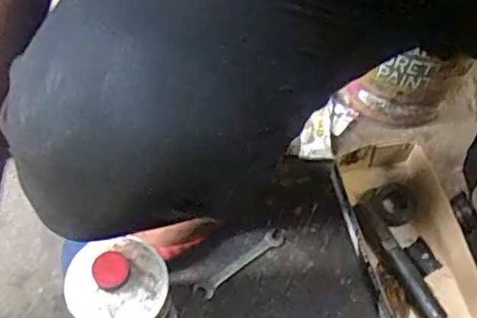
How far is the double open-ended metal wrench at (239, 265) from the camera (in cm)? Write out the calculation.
Opposite edges: (202, 292), (282, 233)
True span parallel to the image plane ≈ 11.7 cm
Span in pixels = √((282 - 202)² + (292 - 233)²) = 99 px
Focal length ≈ 580 px
Distance from the camera = focal length × true span / span in pixels = 580 × 11.7 / 99 = 68.5 cm
